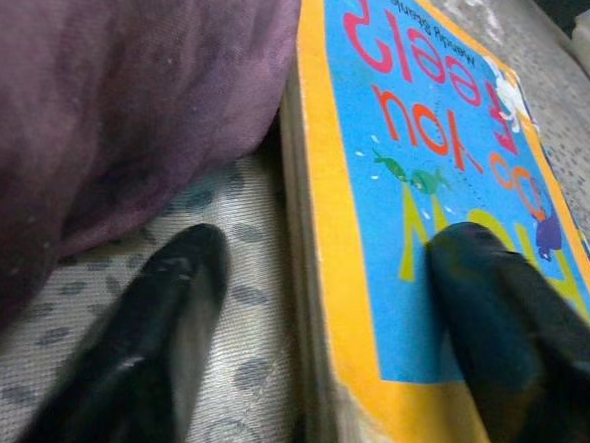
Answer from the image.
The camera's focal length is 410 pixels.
| the point at x=409, y=127 camera range (cm) | 13.2 |
| the point at x=356, y=190 vs the point at x=48, y=369 farther | point at x=356, y=190 |
| farther from camera (the point at x=320, y=131 vs the point at x=331, y=33) | point at x=331, y=33 |
| farther item, the point at x=545, y=187 vs the point at x=50, y=309 | point at x=545, y=187 |
| the point at x=409, y=127 distance from the point at x=320, y=131 (cm) | 4.1 |
